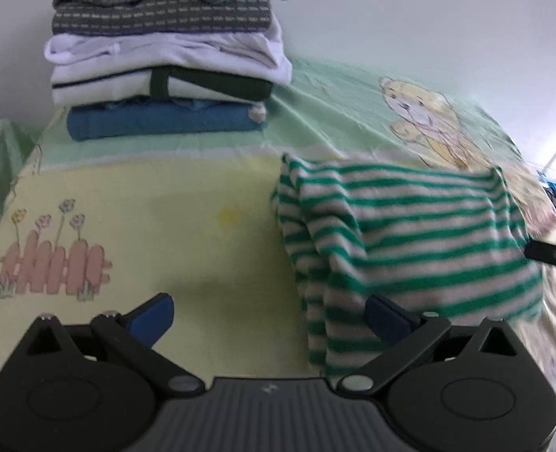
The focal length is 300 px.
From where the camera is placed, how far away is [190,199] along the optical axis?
9.93 inches

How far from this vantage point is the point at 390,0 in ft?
1.127

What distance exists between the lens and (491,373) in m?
0.055

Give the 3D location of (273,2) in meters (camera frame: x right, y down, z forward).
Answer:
(-0.006, -0.322, 0.341)

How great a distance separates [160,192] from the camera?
25.1 centimetres

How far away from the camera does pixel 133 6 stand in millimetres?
192

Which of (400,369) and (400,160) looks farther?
(400,160)

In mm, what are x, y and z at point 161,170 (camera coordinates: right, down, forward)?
(-111, -53, 265)

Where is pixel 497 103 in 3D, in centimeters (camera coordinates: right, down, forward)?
(51.7, -28.8, 51.5)

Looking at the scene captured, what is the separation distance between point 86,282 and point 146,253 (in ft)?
0.181

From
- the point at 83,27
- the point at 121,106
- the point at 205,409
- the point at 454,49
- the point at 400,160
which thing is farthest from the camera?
the point at 454,49

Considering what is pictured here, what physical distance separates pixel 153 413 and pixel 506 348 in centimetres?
10.3

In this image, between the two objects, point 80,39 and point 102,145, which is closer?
point 80,39

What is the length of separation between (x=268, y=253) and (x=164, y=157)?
5.65 inches

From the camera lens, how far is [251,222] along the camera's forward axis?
248 millimetres

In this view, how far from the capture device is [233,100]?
0.942ft

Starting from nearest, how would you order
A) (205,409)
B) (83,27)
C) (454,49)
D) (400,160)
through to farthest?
1. (205,409)
2. (83,27)
3. (400,160)
4. (454,49)

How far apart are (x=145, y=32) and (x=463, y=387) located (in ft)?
1.034

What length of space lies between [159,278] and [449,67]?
596 mm

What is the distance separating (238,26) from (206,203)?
0.554ft

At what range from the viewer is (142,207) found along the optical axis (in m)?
0.239

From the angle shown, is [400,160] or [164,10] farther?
[400,160]

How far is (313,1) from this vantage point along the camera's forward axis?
345 mm
